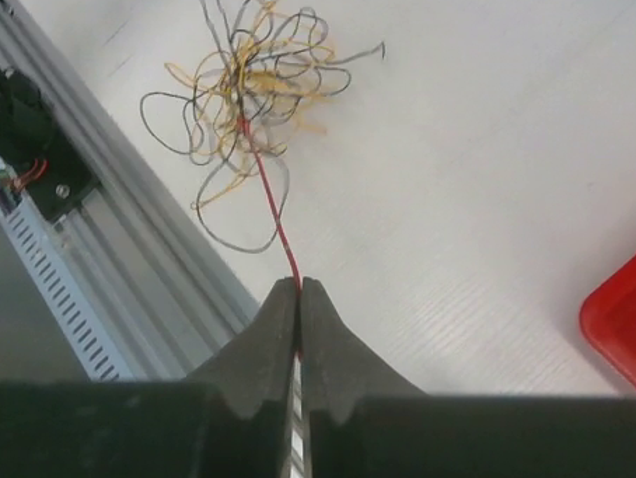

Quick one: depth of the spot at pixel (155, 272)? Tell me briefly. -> The spot at pixel (155, 272) is at a depth of 0.509m.
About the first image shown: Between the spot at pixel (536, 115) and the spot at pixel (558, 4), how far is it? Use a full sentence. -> The distance from the spot at pixel (558, 4) to the spot at pixel (536, 115) is 0.105m.
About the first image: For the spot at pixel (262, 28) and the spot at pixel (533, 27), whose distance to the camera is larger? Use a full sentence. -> Of the spot at pixel (262, 28) and the spot at pixel (533, 27), the one with the larger depth is the spot at pixel (262, 28).
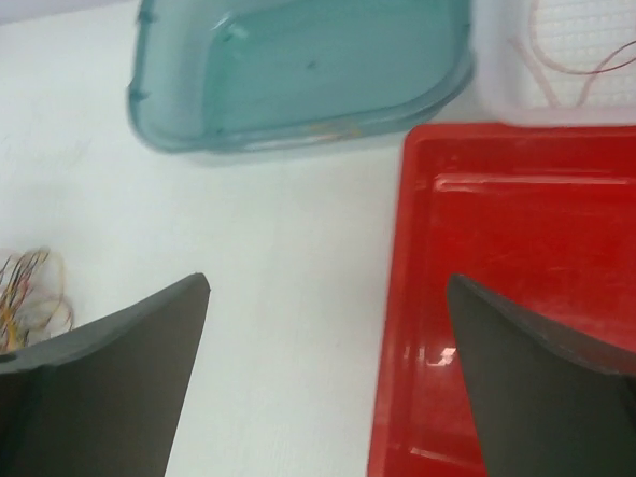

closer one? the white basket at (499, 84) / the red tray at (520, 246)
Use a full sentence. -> Weighing the white basket at (499, 84) against the red tray at (520, 246) for camera distance, the nearer is the white basket.
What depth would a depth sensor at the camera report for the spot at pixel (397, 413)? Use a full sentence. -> Looking through the camera, the spot at pixel (397, 413) is about 0.325m away.
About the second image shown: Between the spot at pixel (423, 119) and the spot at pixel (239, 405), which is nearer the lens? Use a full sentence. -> Comparing how far the spot at pixel (239, 405) and the spot at pixel (423, 119) are from the camera, the nearer is the spot at pixel (423, 119).
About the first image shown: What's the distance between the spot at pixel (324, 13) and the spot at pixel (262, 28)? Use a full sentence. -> The estimated distance from the spot at pixel (262, 28) to the spot at pixel (324, 13) is 0.065m.
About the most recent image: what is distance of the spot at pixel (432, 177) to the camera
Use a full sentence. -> The camera sees the spot at pixel (432, 177) at a depth of 0.388m.
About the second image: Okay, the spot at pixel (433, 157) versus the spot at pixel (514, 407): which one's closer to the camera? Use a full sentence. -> Of the spot at pixel (433, 157) and the spot at pixel (514, 407), the camera is closer to the spot at pixel (514, 407).
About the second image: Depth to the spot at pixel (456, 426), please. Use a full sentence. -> Measured from the camera, the spot at pixel (456, 426) is 0.353m away.
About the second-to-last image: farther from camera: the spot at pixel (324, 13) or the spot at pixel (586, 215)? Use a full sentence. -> In terms of distance to the camera, between the spot at pixel (324, 13) and the spot at pixel (586, 215) the larger belongs to the spot at pixel (324, 13).
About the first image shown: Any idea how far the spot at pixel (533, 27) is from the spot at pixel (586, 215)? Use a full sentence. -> The segment joining the spot at pixel (533, 27) and the spot at pixel (586, 215) has a length of 0.172m.
